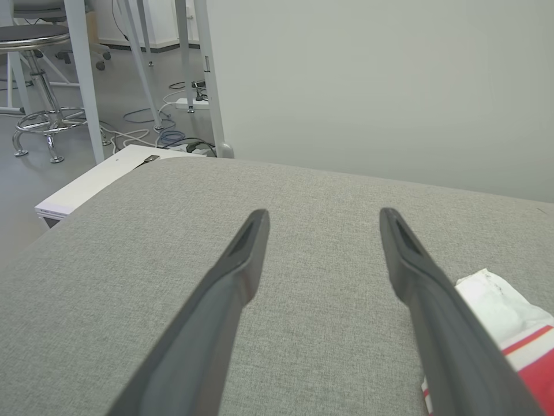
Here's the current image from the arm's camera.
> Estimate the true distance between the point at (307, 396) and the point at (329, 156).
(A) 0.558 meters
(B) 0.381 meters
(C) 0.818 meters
(A) 0.558 meters
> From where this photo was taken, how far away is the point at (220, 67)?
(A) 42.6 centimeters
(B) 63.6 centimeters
(B) 63.6 centimeters
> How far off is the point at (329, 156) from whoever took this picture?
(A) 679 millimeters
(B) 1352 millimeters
(A) 679 millimeters
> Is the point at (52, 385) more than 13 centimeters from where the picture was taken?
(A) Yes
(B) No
(A) Yes
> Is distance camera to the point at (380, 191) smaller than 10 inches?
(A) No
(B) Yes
(A) No
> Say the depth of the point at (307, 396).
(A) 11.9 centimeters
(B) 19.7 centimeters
(B) 19.7 centimeters
